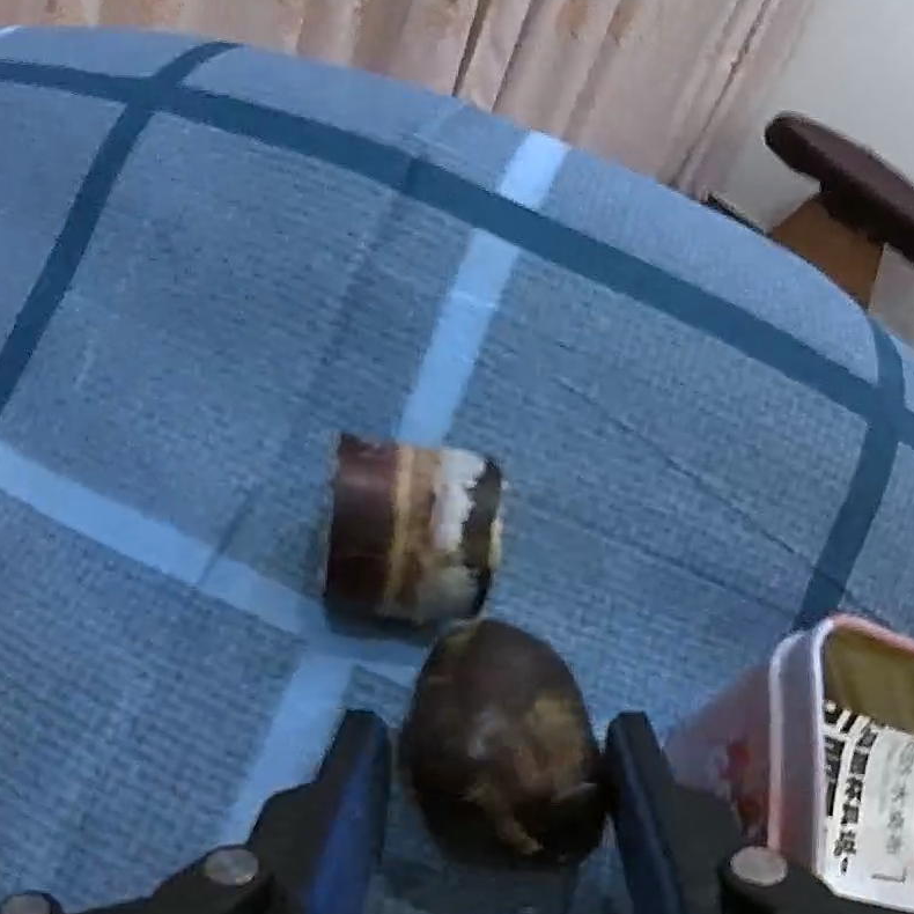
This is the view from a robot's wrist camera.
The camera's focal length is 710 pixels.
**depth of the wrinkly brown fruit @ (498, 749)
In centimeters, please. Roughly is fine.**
The wrinkly brown fruit @ (498, 749) sits about 10 cm away.

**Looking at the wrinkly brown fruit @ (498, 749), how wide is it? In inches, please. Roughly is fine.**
It measures about 1 in.

